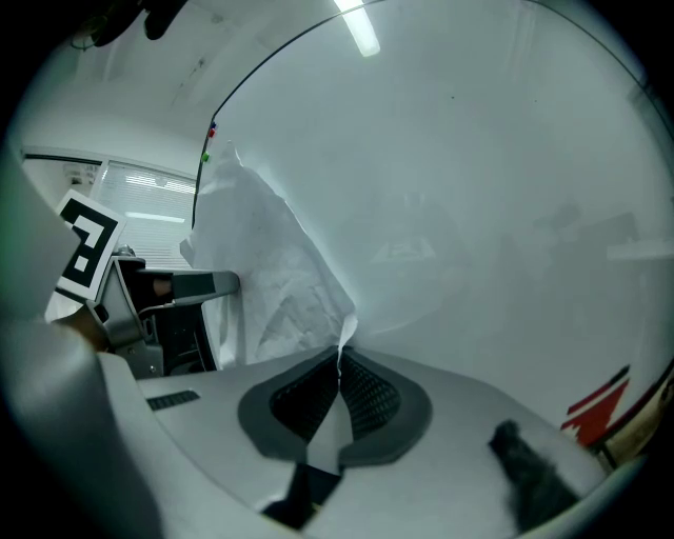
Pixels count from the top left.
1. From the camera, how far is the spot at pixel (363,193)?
Roughly 10 centimeters
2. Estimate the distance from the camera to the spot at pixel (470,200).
Roughly 7 centimeters
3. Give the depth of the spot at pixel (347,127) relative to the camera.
Roughly 11 centimeters
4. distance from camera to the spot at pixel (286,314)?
Roughly 13 centimeters
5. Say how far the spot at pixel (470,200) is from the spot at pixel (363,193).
Roughly 7 centimeters
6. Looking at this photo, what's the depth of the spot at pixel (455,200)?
Roughly 8 centimeters
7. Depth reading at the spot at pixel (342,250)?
Roughly 11 centimeters
